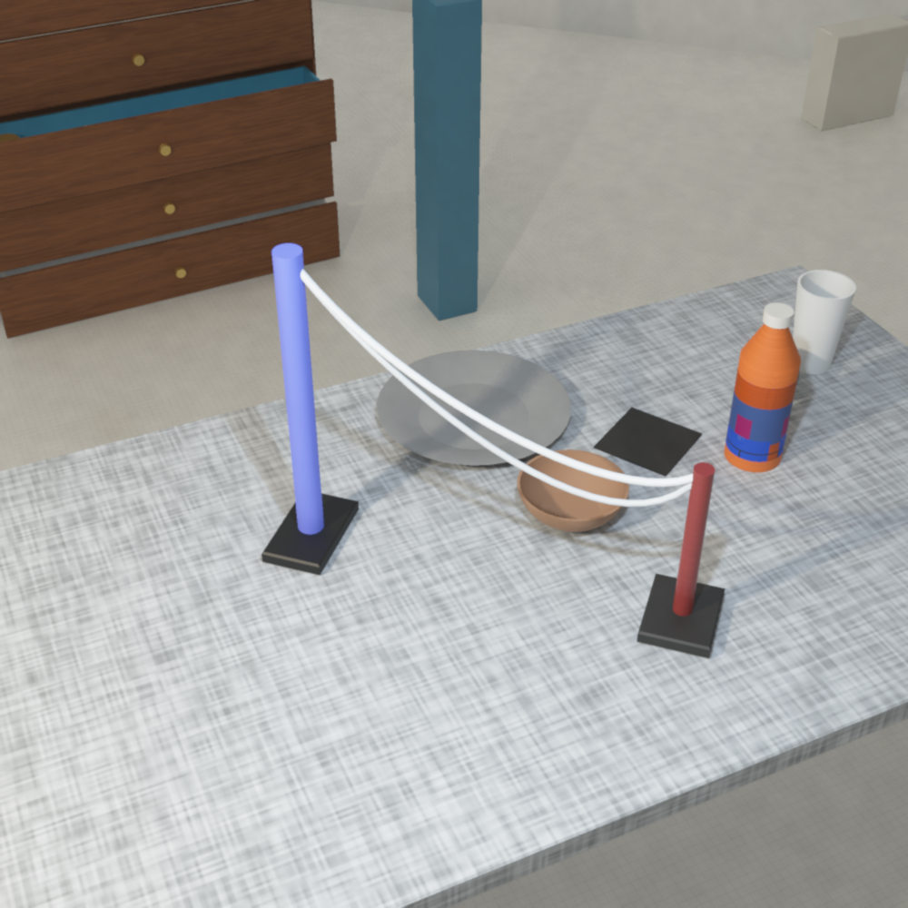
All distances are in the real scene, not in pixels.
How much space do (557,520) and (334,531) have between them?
22.8 centimetres

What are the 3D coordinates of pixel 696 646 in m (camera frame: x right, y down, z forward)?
(0.227, 0.180, 1.225)

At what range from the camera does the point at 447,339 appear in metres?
3.143

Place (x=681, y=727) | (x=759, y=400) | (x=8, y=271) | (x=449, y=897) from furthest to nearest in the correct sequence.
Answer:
(x=8, y=271), (x=759, y=400), (x=681, y=727), (x=449, y=897)

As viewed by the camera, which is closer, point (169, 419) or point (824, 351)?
point (824, 351)

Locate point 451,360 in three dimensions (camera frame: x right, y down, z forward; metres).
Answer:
(-0.003, -0.114, 1.591)

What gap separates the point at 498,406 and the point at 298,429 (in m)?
0.344

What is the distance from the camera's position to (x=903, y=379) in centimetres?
158.9

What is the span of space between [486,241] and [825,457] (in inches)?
84.53

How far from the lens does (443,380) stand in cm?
157.2

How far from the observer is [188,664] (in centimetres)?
122.4

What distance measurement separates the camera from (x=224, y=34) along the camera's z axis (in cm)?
306.0

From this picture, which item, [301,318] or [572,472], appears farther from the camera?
[572,472]

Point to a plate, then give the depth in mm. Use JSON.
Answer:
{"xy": [487, 391], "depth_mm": 1561}

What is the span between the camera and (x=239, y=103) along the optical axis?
3035 millimetres

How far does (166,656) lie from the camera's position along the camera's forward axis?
4.043 ft

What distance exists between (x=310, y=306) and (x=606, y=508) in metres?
1.985

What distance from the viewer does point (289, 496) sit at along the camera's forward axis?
1415 millimetres

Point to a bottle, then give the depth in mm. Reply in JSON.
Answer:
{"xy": [764, 394], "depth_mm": 1384}
